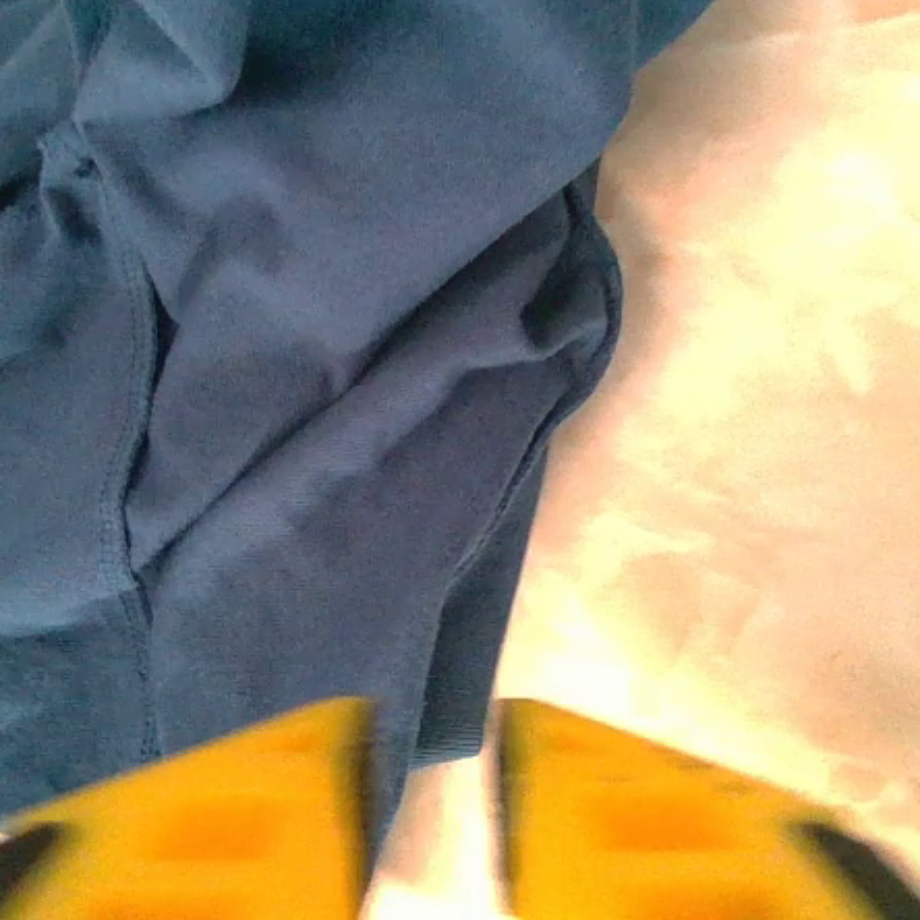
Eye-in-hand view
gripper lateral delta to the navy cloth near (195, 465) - 50 millimeters to the left
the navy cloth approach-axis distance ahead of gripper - 85 millimeters
